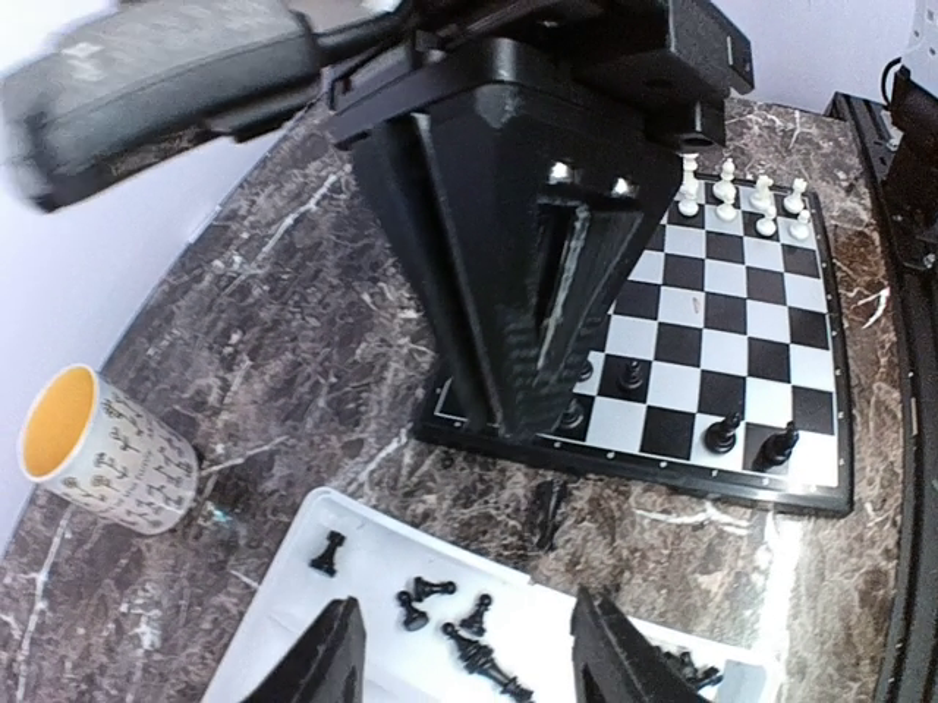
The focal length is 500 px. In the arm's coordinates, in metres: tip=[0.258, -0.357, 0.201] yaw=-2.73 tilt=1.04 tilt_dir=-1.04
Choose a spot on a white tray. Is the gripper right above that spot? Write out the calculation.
White tray: at (412, 667)
Going straight down, the gripper lands at: (534, 644)
Error right in the image ≈ -0.069 m
Error up in the image ≈ -0.011 m
Image right, in the arm's axes = (cos(yaw), sin(yaw)) = (cos(-2.73), sin(-2.73)) = (-0.916, -0.400)
Image up, in the arm's axes = (-sin(yaw), cos(yaw)) = (0.400, -0.916)
Move = error right × image right + error up × image up = -0.069 × (-0.916, -0.400) + (-0.011) × (0.400, -0.916) = (0.059, 0.038) m
Goal = tip + move = (0.258, -0.357) + (0.059, 0.038) = (0.317, -0.319) m
Distance to move = √(0.059² + 0.038²) = 0.070 m
Lined up (within 0.02 m)? 0.070 ≥ 0.02, so no
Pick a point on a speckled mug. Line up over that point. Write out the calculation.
Speckled mug: at (93, 447)
Going straight down, the gripper lands at: (534, 644)
Error right in the image ≈ -0.246 m
Error up in the image ≈ 0.089 m
Image right, in the arm's axes = (cos(yaw), sin(yaw)) = (cos(-2.73), sin(-2.73)) = (-0.916, -0.400)
Image up, in the arm's axes = (-sin(yaw), cos(yaw)) = (0.400, -0.916)
Move = error right × image right + error up × image up = -0.246 × (-0.916, -0.400) + 0.089 × (0.400, -0.916) = (0.261, 0.017) m
Goal = tip + move = (0.258, -0.357) + (0.261, 0.017) = (0.519, -0.340) m
Distance to move = √(0.261² + 0.017²) = 0.262 m
Lined up before moving (within 0.02 m)? 0.262 ≥ 0.02, so no
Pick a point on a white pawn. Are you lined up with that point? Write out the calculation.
White pawn: at (793, 204)
Going straight down, the gripper lands at: (534, 644)
Error right in the image ≈ 0.249 m
Error up in the image ≈ 0.284 m
Image right, in the arm's axes = (cos(yaw), sin(yaw)) = (cos(-2.73), sin(-2.73)) = (-0.916, -0.400)
Image up, in the arm's axes = (-sin(yaw), cos(yaw)) = (0.400, -0.916)
Move = error right × image right + error up × image up = 0.249 × (-0.916, -0.400) + 0.284 × (0.400, -0.916) = (-0.114, -0.360) m
Goal = tip + move = (0.258, -0.357) + (-0.114, -0.360) = (0.144, -0.717) m
Distance to move = √((-0.114)² + (-0.360)²) = 0.378 m
Lined up (within 0.02 m)? 0.378 ≥ 0.02, so no
